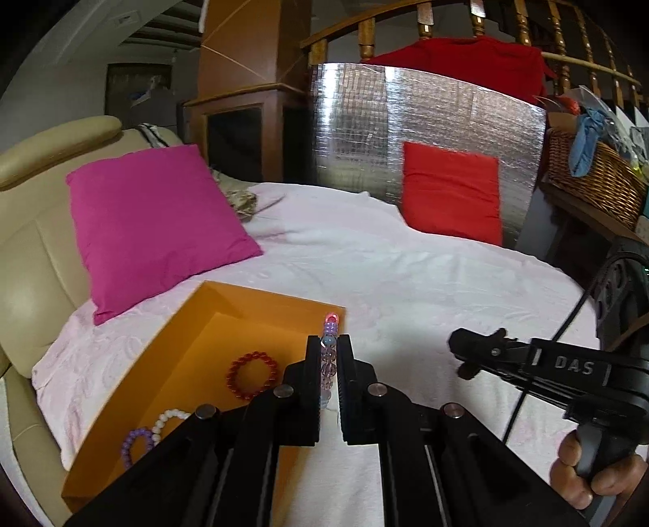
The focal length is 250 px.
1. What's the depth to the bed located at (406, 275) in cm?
Around 46.2 centimetres
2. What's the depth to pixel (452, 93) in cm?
Around 66.9 centimetres
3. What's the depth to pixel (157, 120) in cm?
Around 278.0 centimetres
